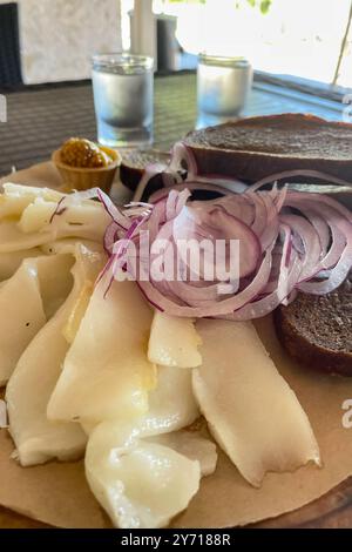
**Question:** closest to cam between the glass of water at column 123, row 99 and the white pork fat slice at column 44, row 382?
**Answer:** the white pork fat slice

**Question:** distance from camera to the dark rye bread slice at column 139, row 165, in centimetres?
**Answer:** 45.0 centimeters

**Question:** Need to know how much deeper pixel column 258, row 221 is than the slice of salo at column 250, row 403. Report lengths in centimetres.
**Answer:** 5.9 centimeters

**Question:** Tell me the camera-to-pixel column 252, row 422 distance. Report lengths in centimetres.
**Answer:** 31.6 centimeters

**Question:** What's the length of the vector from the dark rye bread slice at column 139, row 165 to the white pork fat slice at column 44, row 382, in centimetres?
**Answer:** 16.2 centimeters

